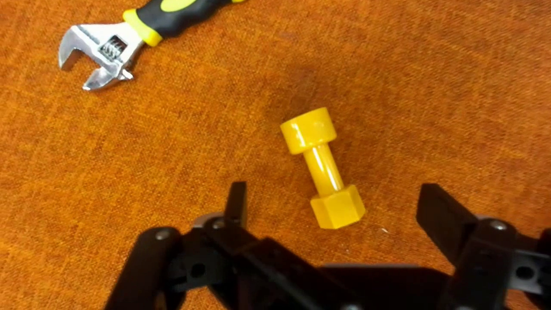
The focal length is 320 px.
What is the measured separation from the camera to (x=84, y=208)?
7.84 inches

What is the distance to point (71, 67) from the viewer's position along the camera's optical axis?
0.202 meters

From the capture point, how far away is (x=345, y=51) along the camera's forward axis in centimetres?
20.4

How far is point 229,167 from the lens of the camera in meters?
0.200

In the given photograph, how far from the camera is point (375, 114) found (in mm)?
202

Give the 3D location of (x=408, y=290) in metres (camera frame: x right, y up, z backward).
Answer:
(0.036, -0.037, -0.087)

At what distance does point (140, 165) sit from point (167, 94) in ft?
0.158

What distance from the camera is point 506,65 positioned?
20.5 cm

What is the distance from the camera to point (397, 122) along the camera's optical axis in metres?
0.203

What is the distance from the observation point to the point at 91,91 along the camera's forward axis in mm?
198

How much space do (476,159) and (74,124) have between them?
257 millimetres

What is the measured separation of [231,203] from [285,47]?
11.7cm

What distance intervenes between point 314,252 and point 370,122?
9.0cm

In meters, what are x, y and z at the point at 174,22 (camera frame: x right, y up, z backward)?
(-0.062, 0.082, -0.194)

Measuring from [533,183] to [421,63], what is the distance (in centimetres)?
10.5

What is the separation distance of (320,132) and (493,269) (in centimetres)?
10.5

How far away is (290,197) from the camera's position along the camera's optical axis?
200 mm

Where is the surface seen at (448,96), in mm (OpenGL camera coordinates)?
(111, 39, -203)
